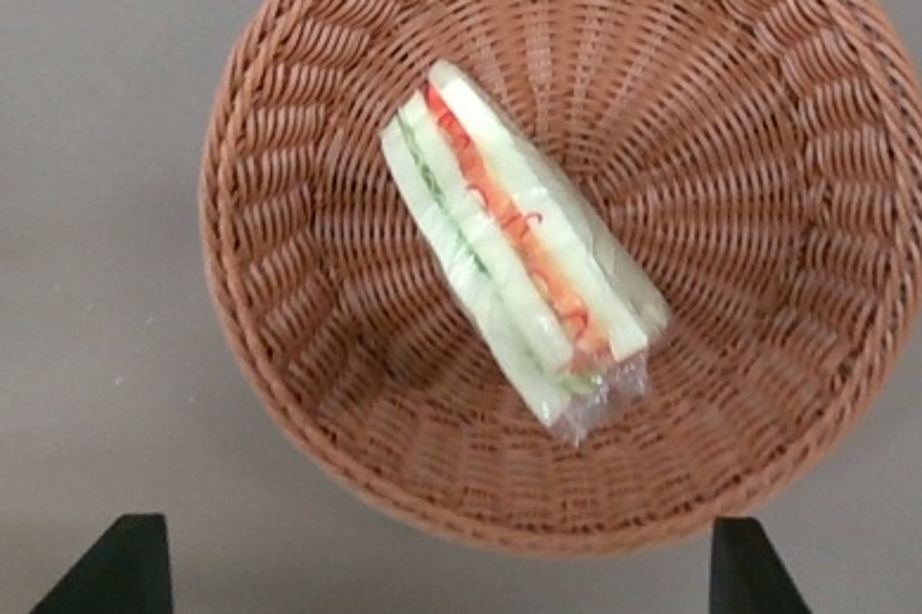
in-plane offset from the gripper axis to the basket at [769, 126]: right 121 mm, up 60 mm
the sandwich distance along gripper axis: 166 mm
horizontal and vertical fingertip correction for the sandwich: right 16 mm, up 21 mm
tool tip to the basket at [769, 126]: 276 mm
